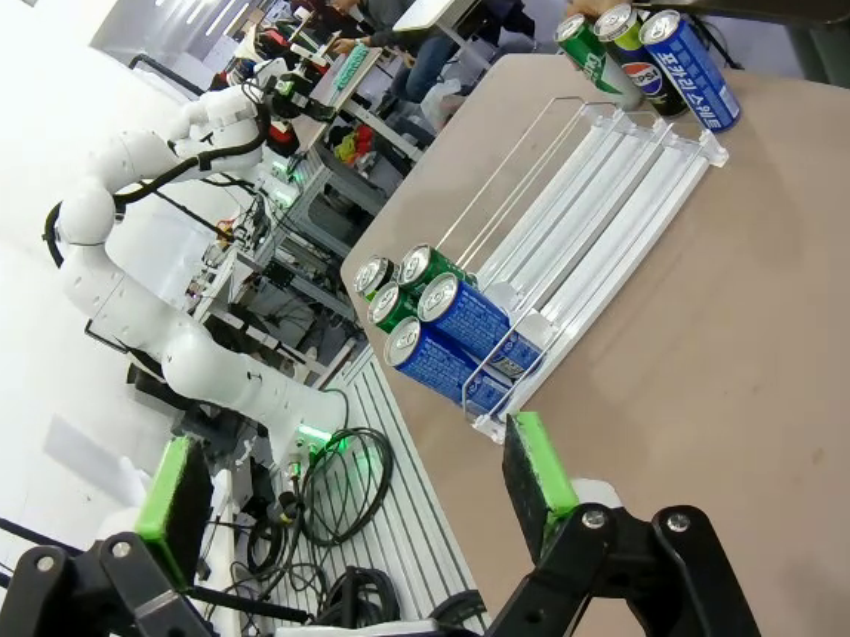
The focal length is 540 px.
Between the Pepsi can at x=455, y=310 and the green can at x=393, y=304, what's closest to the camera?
the Pepsi can
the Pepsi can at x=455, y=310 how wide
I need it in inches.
2.0 inches
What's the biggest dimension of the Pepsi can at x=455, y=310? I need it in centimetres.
13.1 centimetres
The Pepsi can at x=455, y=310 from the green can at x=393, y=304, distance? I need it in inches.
3.9 inches
